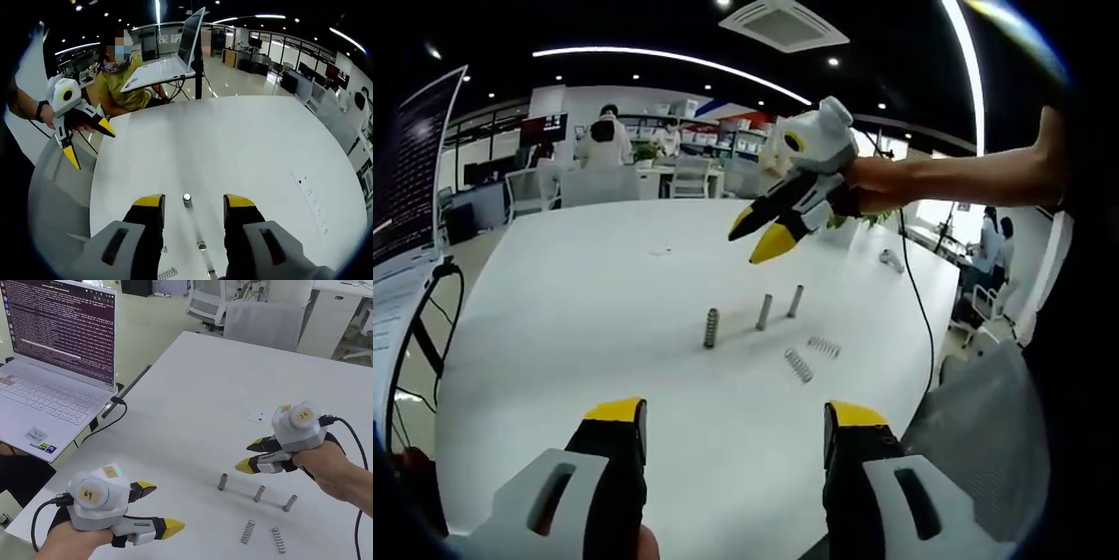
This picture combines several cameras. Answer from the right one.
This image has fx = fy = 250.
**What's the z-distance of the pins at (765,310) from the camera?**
358 mm

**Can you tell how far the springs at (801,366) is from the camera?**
318 mm

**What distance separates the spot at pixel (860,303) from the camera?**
509 mm

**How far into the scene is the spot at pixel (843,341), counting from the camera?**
381 mm

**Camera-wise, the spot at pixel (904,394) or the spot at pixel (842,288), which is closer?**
the spot at pixel (904,394)

